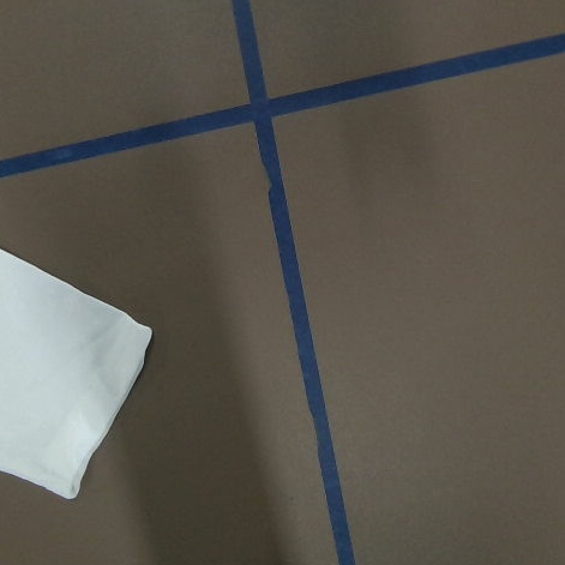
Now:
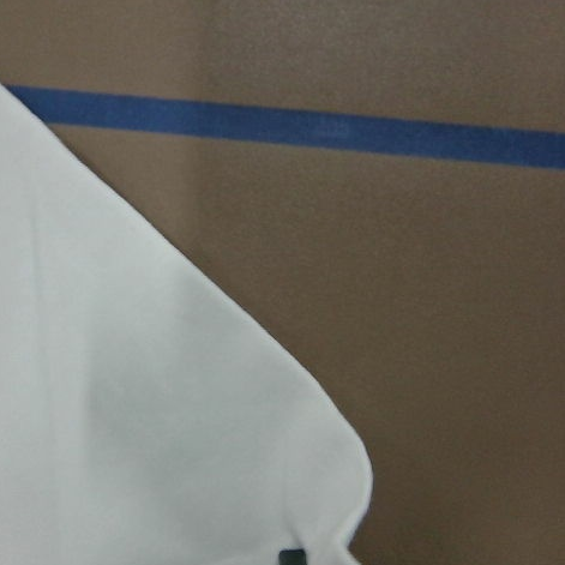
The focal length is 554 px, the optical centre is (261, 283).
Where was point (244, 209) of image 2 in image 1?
[36, 204]
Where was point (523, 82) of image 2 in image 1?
[138, 105]
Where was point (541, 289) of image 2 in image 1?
[178, 199]
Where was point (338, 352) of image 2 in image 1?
[99, 256]
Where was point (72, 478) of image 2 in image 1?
[4, 350]
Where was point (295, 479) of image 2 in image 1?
[98, 319]
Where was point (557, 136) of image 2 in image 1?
[161, 125]
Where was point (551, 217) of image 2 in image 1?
[171, 164]
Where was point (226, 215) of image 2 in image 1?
[29, 210]
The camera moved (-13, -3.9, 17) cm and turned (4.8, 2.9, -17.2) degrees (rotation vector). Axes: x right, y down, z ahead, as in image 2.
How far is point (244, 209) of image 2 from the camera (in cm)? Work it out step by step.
Match in image 1: (36, 204)
Lens distortion: small
Corrected for the turn = (36, 204) rotated by (-4.8, -2.9, 17.2) degrees = (33, 182)
Shift in x = 33 - 244 = -211 px
Pixels from centre = 33 - 261 = -228 px
Depth = (focal length * move right - pixels from centre * move ahead) / shift = (554 * (-13) - (-228) * 17) / (-211) = (-7202 - (-3876)) / (-211) = -3326 / (-211) = 15.8 cm
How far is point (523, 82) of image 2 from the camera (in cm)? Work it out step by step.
Match in image 1: (138, 105)
Lens distortion: small
Corrected for the turn = (138, 105) rotated by (-4.8, -2.9, 17.2) degrees = (163, 121)
Shift in x = 163 - 523 = -360 px
Pixels from centre = 163 - 261 = -98 px
Depth = (focal length * move right - pixels from centre * move ahead) / shift = (554 * (-13) - (-98) * 17) / (-360) = (-7202 - (-1666)) / (-360) = -5536 / (-360) = 15.4 cm
